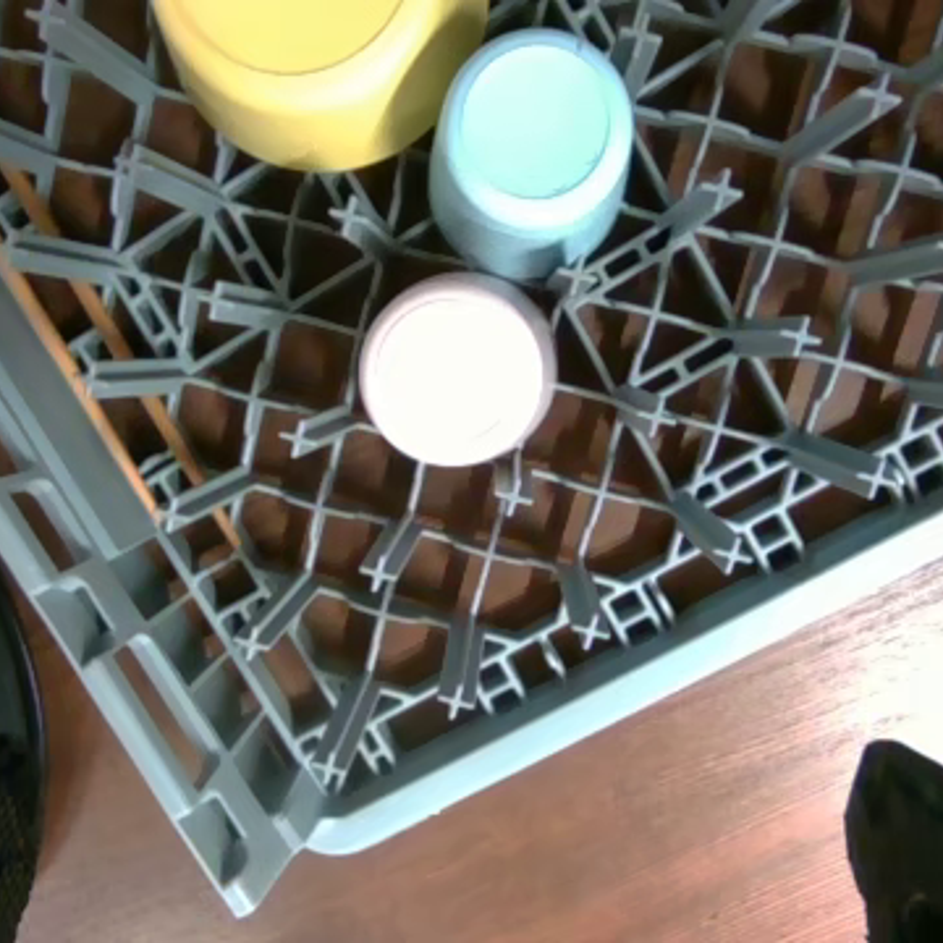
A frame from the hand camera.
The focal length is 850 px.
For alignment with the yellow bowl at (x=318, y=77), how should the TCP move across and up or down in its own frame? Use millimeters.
Left: 40 mm, then up: 73 mm
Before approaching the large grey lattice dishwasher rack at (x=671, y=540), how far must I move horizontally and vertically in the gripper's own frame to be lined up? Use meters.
Right: 0.099 m, then down: 0.110 m
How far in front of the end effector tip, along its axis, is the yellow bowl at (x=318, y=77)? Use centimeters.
22.4 cm
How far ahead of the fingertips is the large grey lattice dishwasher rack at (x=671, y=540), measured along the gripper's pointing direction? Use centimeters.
25.2 cm
